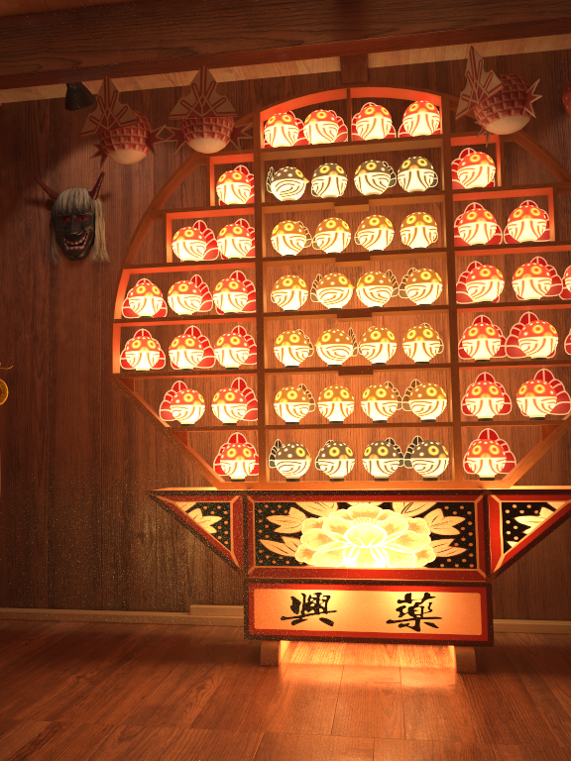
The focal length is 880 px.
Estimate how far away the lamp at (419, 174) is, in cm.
340.5
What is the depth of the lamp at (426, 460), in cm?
331.0
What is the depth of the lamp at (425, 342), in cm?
334.8
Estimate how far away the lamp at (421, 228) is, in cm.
338.4
